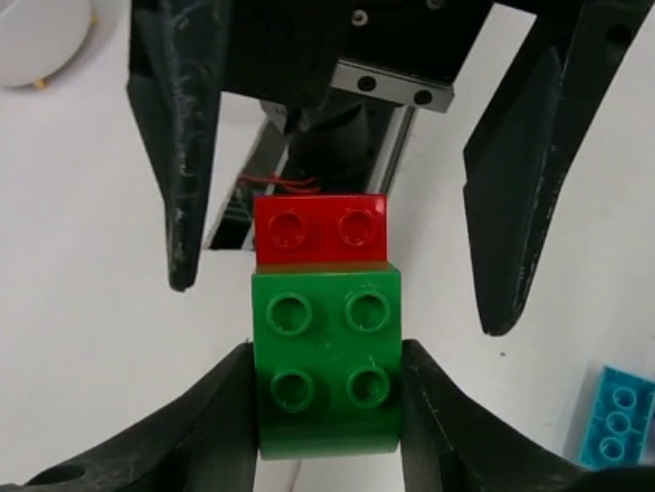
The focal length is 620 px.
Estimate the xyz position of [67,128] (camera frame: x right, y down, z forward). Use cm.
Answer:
(-23.8, -10.8, 57.8)

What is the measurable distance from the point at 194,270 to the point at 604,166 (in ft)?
1.336

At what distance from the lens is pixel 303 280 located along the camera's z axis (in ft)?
0.429

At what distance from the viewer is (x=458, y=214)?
459mm

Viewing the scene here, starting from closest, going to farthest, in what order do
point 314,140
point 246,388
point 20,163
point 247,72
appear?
1. point 246,388
2. point 247,72
3. point 314,140
4. point 20,163

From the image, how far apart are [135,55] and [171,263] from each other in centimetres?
6.9

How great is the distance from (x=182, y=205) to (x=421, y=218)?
0.340 meters

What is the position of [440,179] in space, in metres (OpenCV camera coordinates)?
(0.088, -0.052, 0.480)

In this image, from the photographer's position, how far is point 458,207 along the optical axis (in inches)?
18.23

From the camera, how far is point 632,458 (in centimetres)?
32.8

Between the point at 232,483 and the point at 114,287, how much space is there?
0.390 meters

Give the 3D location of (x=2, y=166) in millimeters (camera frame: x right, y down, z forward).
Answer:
(-292, -71, 564)

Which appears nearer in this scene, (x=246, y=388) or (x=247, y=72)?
(x=246, y=388)

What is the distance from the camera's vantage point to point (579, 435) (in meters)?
0.358

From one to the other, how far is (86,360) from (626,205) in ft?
1.329

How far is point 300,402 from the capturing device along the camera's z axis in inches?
5.16

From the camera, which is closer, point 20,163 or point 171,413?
point 171,413

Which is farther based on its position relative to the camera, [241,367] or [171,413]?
[241,367]

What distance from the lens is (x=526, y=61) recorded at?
0.170 m

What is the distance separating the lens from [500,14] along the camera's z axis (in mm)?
577

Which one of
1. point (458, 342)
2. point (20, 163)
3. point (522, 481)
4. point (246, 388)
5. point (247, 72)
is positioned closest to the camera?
point (522, 481)

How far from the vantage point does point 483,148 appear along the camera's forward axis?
0.187 m
